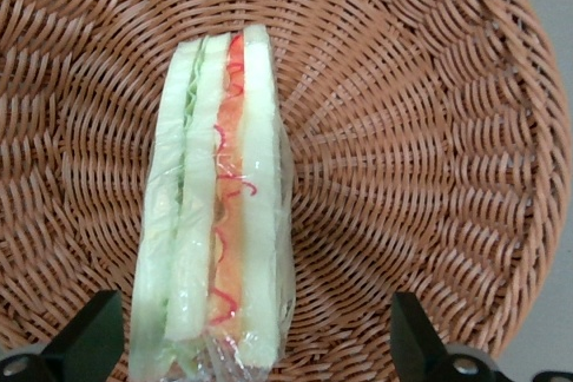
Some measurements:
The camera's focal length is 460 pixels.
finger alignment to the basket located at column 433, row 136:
8.7 cm right, then 4.7 cm up
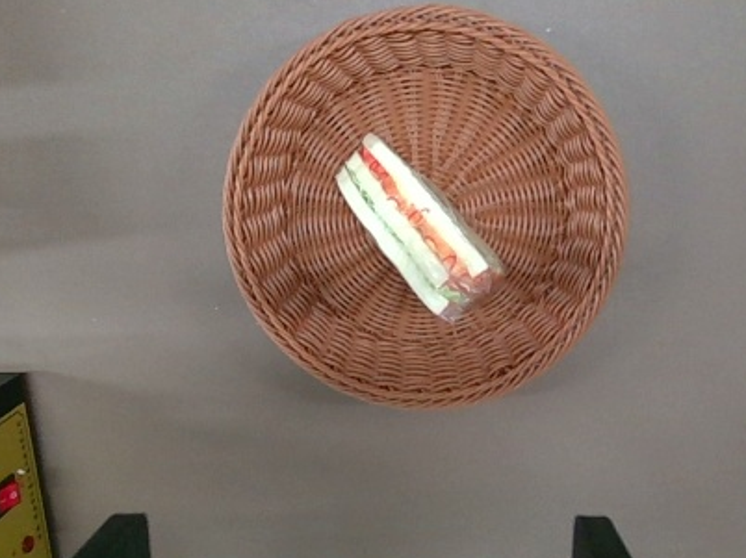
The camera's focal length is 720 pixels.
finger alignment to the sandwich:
1.1 cm right, then 4.3 cm up
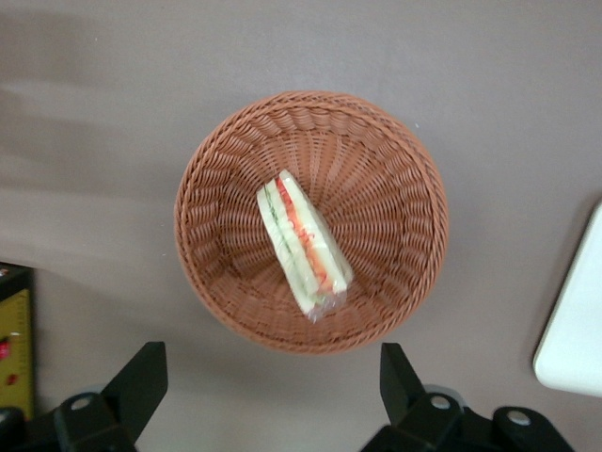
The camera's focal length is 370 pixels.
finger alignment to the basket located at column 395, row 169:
11.5 cm right, then 7.8 cm up
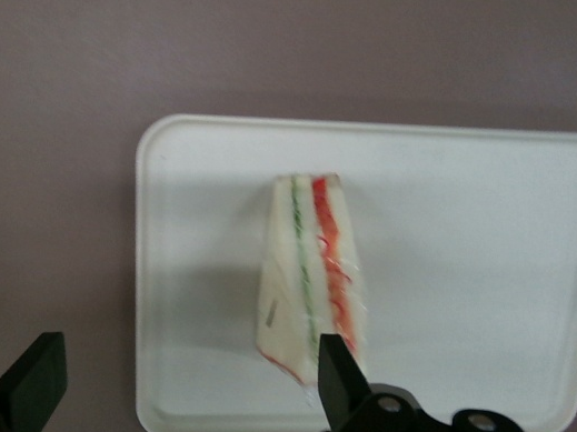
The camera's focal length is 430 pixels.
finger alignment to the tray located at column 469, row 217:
20.7 cm right, then 0.9 cm up
